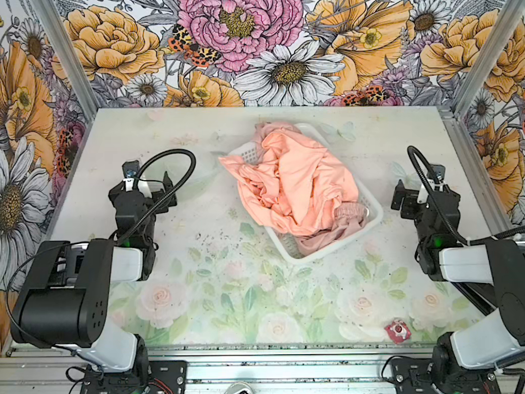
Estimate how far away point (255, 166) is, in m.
0.94
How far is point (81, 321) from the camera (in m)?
0.45
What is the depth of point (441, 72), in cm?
117.7
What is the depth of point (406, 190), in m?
0.87
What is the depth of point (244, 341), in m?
0.81
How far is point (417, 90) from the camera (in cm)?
123.7
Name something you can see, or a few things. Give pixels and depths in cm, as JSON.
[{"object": "small red white card", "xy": [398, 331], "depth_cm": 76.4}]
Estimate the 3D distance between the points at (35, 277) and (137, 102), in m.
0.85
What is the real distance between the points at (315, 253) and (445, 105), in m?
0.77
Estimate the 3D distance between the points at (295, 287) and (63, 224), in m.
0.61
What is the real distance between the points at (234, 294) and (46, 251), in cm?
48.1
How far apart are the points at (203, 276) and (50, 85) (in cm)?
65.5
